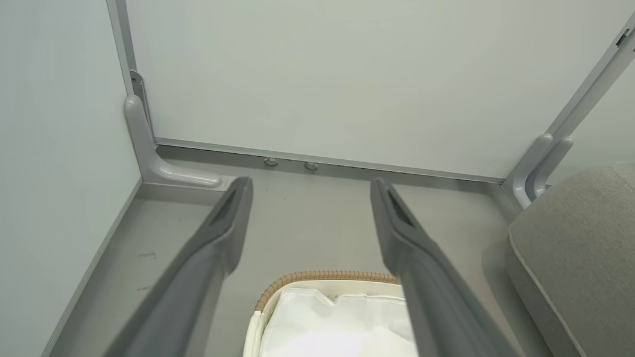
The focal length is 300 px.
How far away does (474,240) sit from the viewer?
751mm

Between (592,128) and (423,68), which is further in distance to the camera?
(592,128)

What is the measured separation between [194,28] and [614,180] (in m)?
0.75

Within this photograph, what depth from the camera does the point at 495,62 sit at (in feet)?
1.99

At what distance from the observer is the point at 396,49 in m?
0.57

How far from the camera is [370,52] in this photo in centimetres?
57.3

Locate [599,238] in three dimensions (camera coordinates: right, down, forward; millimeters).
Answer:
(429, 92, 448)

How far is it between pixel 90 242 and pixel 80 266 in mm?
37

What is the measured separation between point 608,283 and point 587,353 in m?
0.12

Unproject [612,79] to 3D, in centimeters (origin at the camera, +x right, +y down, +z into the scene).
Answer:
(67.6, -22.5, 65.7)

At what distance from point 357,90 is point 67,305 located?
2.023ft

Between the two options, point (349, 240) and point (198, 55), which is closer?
point (198, 55)

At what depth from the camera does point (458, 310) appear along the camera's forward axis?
0.208 ft

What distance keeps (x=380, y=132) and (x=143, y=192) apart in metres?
0.57

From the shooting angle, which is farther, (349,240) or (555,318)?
(349,240)

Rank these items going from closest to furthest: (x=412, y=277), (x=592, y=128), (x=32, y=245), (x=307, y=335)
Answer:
(x=412, y=277)
(x=32, y=245)
(x=307, y=335)
(x=592, y=128)

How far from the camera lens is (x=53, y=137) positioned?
1.014 ft

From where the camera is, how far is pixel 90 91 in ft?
1.20

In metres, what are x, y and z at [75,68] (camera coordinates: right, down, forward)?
(-0.294, -0.134, 0.329)

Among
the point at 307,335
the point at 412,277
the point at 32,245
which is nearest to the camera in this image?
the point at 412,277

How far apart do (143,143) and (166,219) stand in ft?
0.58

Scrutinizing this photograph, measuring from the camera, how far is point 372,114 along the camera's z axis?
0.67 m

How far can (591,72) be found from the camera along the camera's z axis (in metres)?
0.64
